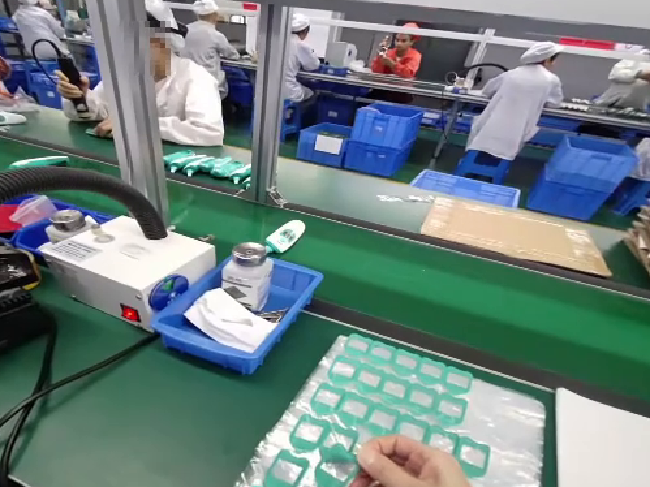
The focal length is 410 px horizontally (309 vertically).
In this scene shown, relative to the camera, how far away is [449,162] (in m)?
4.392

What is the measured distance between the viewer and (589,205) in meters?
2.886

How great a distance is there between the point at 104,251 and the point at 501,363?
540 mm

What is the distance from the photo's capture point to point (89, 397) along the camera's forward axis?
39.4 centimetres

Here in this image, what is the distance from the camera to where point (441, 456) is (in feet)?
0.994

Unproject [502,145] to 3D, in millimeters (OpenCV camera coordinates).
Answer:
(1281, -935, 3122)

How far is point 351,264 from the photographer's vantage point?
0.720 metres

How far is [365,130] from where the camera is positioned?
3.181m

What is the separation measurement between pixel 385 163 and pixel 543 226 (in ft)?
8.040

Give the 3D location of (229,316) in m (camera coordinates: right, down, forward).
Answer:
(-0.122, 0.123, 0.498)

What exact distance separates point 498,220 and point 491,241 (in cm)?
13.8

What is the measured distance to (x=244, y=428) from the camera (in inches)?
14.65

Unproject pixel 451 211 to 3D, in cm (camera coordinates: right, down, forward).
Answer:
(29.6, -9.7, 99.2)

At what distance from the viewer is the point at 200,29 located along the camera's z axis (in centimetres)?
343.1

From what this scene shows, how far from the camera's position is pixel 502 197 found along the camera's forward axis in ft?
5.750

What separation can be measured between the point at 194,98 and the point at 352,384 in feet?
4.128
